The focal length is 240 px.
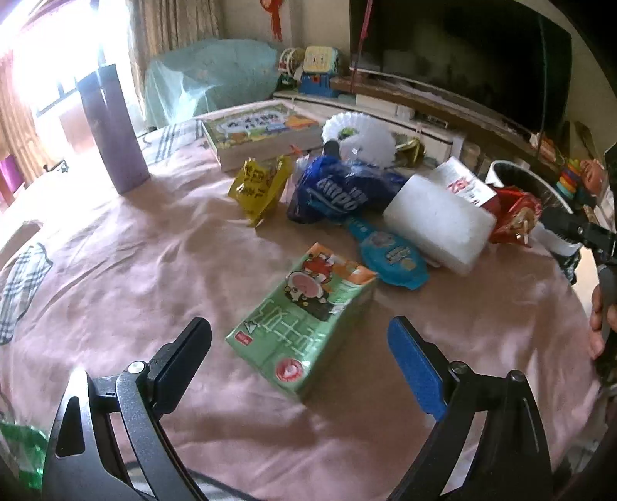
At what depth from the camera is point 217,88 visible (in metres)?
1.11

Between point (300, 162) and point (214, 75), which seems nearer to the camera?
point (300, 162)

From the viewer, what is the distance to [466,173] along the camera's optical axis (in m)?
0.18

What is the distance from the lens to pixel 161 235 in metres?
0.21

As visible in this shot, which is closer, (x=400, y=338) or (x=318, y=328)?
(x=400, y=338)

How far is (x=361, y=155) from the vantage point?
0.755 ft

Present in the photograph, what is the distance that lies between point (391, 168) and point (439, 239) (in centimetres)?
16.7

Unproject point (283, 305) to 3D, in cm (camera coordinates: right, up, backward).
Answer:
(-0.7, -2.9, -12.9)

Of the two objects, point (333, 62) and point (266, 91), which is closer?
point (333, 62)

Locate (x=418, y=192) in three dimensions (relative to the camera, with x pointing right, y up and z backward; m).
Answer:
(0.092, 0.046, -0.159)

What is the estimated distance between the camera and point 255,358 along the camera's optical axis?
10.9 centimetres

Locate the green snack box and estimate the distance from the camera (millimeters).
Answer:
(304, 320), 123 millimeters

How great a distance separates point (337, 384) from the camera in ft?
0.40

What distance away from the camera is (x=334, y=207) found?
18.4cm

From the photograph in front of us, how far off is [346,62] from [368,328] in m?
1.58

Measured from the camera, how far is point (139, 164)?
27.7 cm

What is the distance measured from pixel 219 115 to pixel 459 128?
3.630 ft

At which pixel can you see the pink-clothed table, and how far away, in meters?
(135, 269), 0.180 meters

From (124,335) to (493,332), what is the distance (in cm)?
28.3
